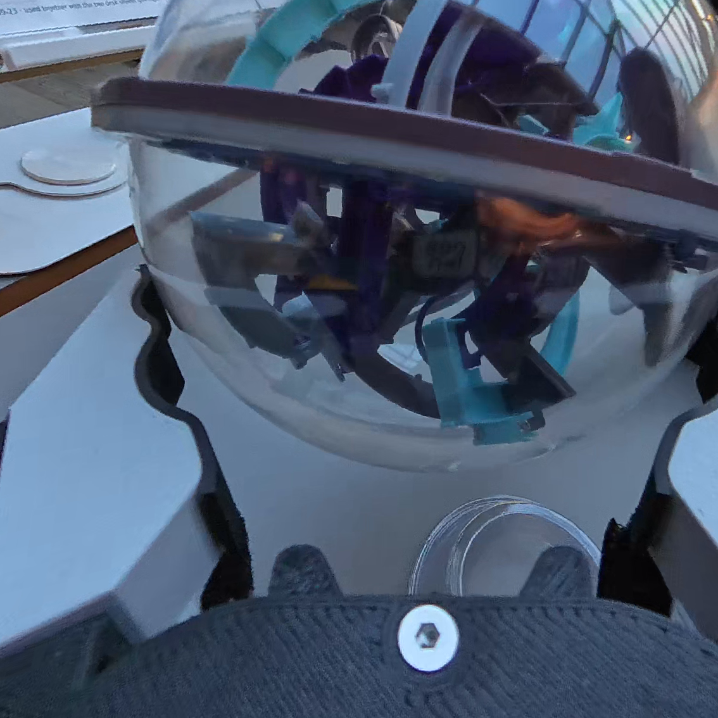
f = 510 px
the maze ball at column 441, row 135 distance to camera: 6.4 centimetres
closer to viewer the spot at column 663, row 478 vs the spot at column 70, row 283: the spot at column 663, row 478
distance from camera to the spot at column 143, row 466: 8.1 centimetres
